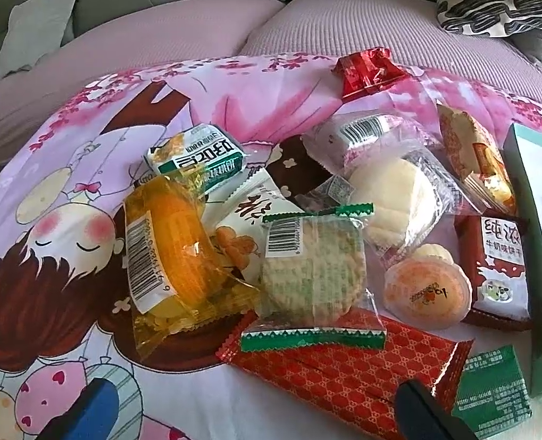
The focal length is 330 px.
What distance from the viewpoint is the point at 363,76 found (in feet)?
0.951

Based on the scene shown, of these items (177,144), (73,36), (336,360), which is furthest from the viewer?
(73,36)

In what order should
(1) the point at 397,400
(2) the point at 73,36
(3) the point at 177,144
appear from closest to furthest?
(1) the point at 397,400 → (3) the point at 177,144 → (2) the point at 73,36

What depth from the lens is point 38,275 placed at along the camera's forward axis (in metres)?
0.200

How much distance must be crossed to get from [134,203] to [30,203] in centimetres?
16.3

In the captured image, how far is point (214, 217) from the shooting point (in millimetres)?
202

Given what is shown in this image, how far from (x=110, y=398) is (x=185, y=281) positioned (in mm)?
73

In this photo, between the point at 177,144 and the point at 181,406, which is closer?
the point at 181,406

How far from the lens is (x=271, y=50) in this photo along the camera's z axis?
45.2 centimetres

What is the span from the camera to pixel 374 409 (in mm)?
114

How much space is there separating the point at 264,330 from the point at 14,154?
86.3cm

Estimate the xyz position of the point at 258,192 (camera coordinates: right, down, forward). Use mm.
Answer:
(-8, -18, 211)

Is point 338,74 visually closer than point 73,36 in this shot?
Yes

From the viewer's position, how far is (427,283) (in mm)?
148

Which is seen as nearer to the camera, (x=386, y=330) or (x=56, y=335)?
(x=386, y=330)

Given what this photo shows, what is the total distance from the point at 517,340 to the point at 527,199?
0.328ft

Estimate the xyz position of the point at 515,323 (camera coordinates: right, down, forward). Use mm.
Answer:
(136, 48, 136)

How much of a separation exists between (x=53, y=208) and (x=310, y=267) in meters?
0.225

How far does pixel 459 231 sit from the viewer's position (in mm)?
184

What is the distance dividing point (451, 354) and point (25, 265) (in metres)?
0.292

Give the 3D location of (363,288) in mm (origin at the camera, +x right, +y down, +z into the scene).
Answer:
(42, 29, 140)

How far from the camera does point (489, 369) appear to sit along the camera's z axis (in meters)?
0.118

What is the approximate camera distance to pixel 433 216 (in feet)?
0.574
